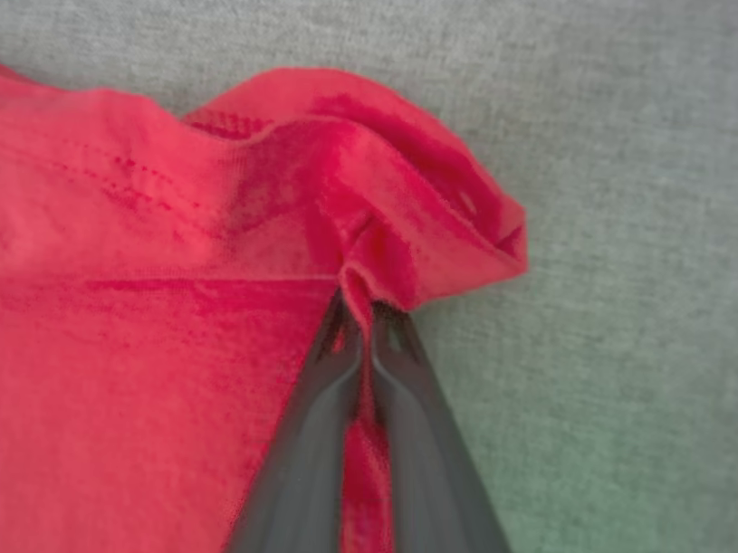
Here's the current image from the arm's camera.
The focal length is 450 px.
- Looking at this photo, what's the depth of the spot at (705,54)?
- ~8.7 cm
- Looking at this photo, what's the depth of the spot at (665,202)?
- ~8.9 cm
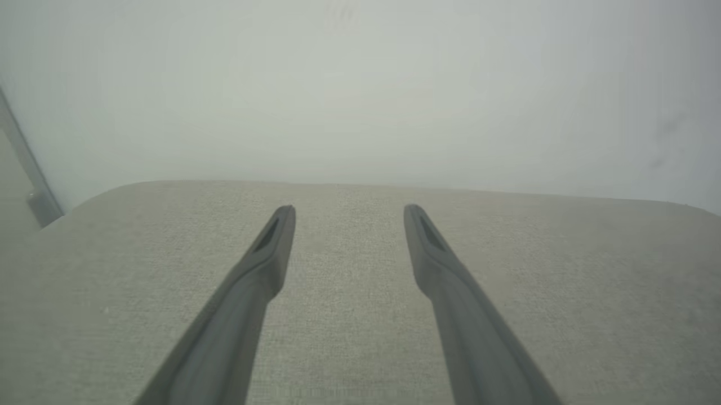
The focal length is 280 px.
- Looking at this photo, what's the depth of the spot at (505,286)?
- ~26.5 cm
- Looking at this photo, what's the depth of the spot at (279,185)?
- ~44.6 cm
